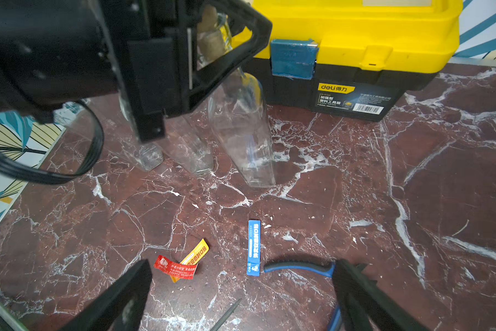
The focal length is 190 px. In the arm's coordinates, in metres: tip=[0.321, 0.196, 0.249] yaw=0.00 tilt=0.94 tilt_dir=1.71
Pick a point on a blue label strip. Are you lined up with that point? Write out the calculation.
Blue label strip: pixel (253, 247)
Going straight down, the gripper lands at: (266, 265)
Error right in the image ≈ -0.022 m
Error up in the image ≈ 0.024 m
Image right, in the arm's axes = (cos(yaw), sin(yaw)) = (cos(0.00), sin(0.00)) = (1.000, 0.000)
Image up, in the arm's axes = (-sin(yaw), cos(yaw)) = (0.000, 1.000)
Move = error right × image right + error up × image up = -0.022 × (1.000, 0.000) + 0.024 × (0.000, 1.000) = (-0.022, 0.024) m
New position = tip + move = (0.321, 0.196) + (-0.022, 0.024) = (0.299, 0.220) m
Length of the move = √((-0.022)² + 0.024²) = 0.033 m
Lined up (within 0.02 m)? 0.033 ≥ 0.02, so no
